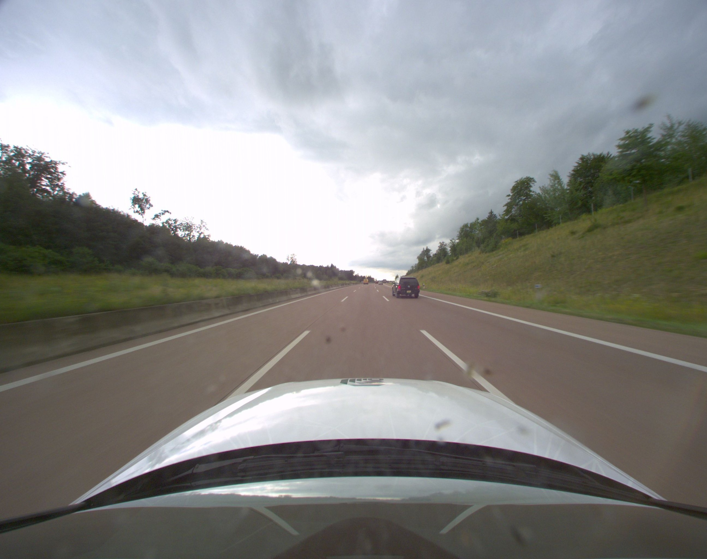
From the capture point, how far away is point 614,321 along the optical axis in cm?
902

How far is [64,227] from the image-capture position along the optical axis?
3709cm

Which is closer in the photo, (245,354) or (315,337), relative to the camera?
(245,354)

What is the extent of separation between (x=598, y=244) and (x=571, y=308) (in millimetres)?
15599

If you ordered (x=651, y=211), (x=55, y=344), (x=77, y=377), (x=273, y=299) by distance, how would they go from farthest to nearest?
(x=651, y=211) > (x=273, y=299) > (x=55, y=344) > (x=77, y=377)

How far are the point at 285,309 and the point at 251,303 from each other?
241cm

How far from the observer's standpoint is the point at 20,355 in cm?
495

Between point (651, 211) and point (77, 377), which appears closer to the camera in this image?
point (77, 377)

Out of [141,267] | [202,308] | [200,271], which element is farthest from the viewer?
[200,271]

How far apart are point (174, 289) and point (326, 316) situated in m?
6.21

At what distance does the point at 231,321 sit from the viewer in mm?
10365

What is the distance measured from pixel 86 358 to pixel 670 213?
3288 cm

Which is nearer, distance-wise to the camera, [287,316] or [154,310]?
[154,310]

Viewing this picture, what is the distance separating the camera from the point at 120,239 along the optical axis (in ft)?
147

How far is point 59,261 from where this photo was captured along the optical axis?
31.5 m

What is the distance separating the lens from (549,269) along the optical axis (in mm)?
23089

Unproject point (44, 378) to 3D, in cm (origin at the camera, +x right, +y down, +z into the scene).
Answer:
(-509, 161, 429)

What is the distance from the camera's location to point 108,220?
43.5 metres

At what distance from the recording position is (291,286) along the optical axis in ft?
79.4

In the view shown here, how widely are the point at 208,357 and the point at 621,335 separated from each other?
393 inches

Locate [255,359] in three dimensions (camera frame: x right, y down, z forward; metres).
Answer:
(-2.02, 1.58, 5.21)

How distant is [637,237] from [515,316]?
16.9 metres

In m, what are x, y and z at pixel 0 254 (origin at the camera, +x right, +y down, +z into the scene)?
(-35.98, -2.33, 26.62)
